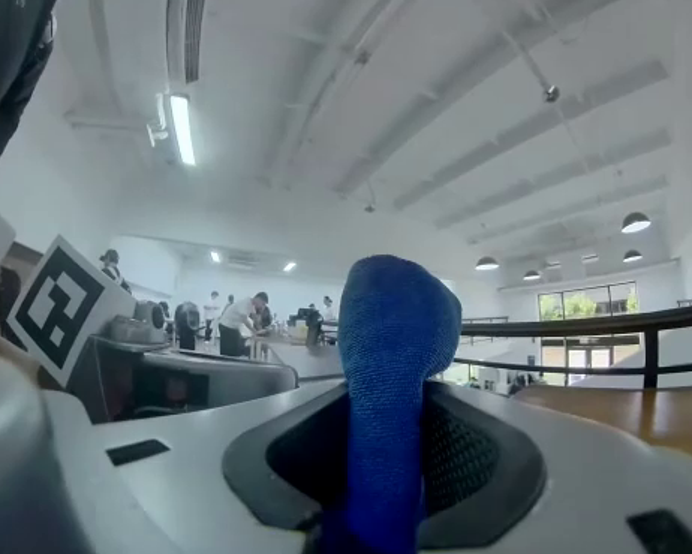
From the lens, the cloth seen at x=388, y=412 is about 0.08 m away.
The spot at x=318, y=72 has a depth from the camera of 1.79 m.
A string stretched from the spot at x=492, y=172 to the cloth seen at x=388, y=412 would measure 4.30 m.
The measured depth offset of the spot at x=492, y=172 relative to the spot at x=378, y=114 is 0.65 m.
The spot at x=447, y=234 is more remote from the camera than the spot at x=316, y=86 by 3.13 m.
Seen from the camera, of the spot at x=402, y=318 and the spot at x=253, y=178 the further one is the spot at x=253, y=178.
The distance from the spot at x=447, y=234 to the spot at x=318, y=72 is 4.41 m.
